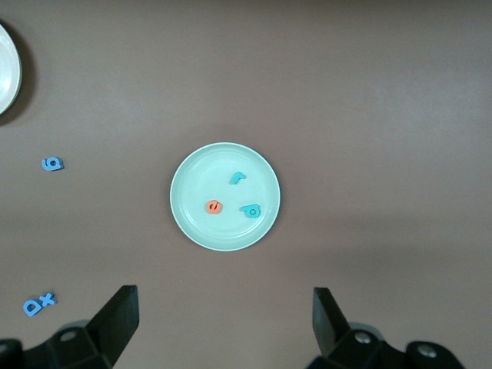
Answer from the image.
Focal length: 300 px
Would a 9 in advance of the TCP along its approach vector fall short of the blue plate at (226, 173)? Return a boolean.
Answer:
true
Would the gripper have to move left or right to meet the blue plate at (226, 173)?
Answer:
left
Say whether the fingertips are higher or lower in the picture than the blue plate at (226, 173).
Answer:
lower
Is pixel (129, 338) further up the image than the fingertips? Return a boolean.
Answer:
false
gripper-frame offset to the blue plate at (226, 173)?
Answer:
left by 1.0 in, then up by 1.5 in, then forward by 15.6 in
